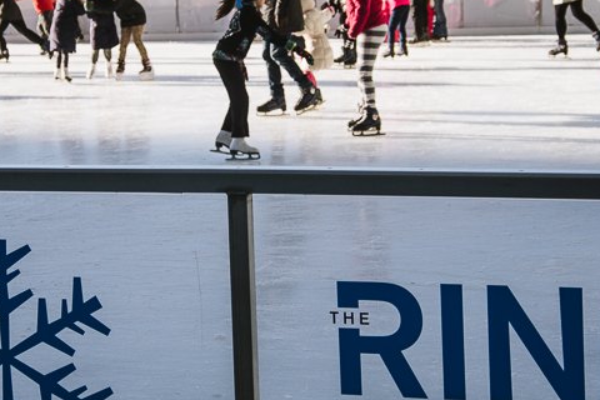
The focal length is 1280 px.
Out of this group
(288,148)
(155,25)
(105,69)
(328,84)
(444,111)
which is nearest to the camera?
(288,148)

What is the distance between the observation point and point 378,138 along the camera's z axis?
30.5ft

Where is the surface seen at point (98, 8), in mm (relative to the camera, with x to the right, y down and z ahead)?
(-2213, -2102, 13861)

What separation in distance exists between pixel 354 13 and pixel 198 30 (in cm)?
1410

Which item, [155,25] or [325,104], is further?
[155,25]

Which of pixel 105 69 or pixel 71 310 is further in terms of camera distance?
pixel 105 69

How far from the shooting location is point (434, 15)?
19.5 m

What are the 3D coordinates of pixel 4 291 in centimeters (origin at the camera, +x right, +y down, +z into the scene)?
(-59, 18, 255)

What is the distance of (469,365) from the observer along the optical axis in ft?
7.82

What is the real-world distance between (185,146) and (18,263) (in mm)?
6511

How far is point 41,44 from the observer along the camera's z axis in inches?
689

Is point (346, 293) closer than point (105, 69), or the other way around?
point (346, 293)

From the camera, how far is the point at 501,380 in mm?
2376

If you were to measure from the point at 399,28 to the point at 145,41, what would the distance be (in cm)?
689

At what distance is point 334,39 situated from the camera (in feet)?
62.3

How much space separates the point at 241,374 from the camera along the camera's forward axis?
254cm

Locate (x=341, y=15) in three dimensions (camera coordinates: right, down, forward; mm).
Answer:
(503, -2208, 15229)

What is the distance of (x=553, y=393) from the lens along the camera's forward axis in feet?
7.80

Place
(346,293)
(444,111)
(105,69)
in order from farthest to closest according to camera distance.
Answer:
(105,69) → (444,111) → (346,293)

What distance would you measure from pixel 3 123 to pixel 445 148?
4.10 meters

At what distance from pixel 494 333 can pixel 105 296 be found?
0.76m

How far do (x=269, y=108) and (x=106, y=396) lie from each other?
8114mm

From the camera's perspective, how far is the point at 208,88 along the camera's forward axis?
13406mm
